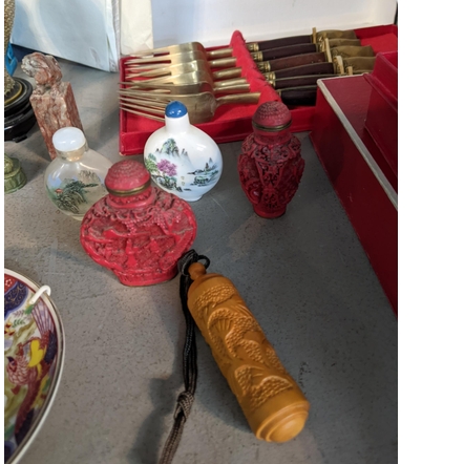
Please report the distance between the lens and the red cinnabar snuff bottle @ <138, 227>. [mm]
407 millimetres.

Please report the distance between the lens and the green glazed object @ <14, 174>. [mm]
525 millimetres.

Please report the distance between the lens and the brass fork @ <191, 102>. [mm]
538 millimetres.

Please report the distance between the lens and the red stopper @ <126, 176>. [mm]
391 millimetres.

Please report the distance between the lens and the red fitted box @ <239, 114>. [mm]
564 millimetres.

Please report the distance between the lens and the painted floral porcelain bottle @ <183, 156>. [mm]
474 millimetres.

